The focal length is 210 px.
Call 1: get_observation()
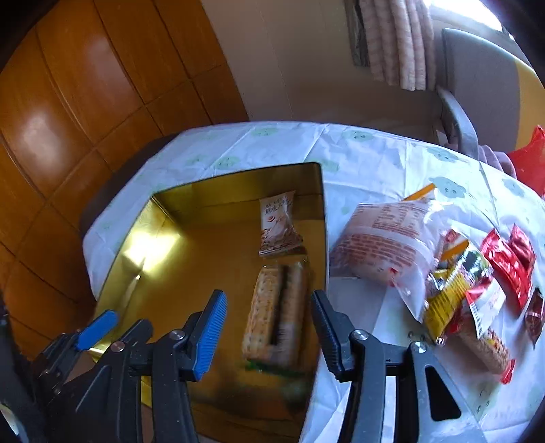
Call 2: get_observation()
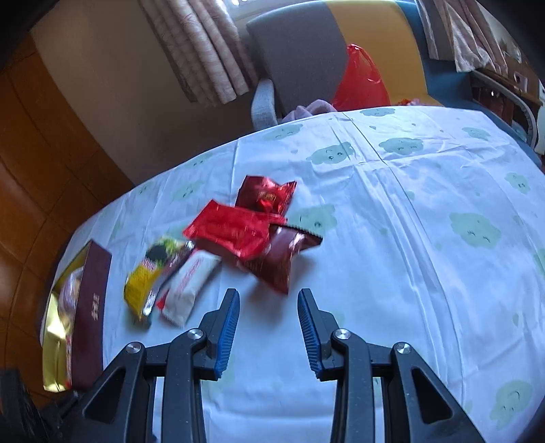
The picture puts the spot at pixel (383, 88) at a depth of 0.412 meters.
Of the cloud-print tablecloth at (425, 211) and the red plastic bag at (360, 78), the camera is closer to the cloud-print tablecloth.
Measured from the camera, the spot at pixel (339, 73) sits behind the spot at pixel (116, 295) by 0.410 meters.
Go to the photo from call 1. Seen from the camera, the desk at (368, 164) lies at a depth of 0.278 meters.
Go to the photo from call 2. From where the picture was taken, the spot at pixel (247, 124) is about 1.190 meters away.
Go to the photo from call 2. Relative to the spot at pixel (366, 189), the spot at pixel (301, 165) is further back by 0.059 meters.
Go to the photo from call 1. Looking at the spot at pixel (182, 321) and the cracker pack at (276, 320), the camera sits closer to the cracker pack at (276, 320).
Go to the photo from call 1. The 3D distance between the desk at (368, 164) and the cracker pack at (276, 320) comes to 0.258 meters.
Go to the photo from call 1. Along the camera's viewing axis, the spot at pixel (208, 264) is 0.253 meters out.
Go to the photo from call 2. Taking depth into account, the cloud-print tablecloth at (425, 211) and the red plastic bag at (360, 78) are 0.482 meters apart.
